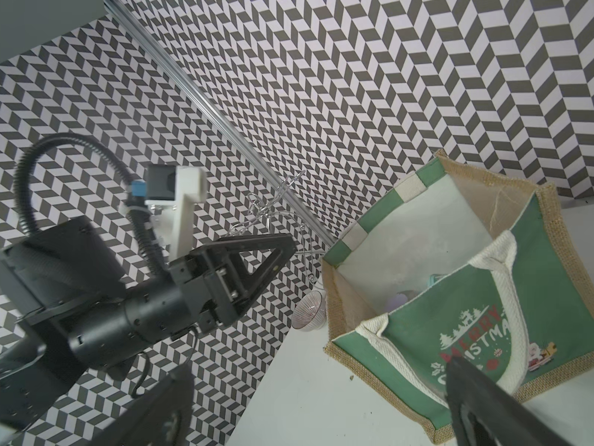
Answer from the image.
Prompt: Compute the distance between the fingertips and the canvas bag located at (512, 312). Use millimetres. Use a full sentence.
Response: From the end effector fingertips to the canvas bag located at (512, 312) it is 211 mm.

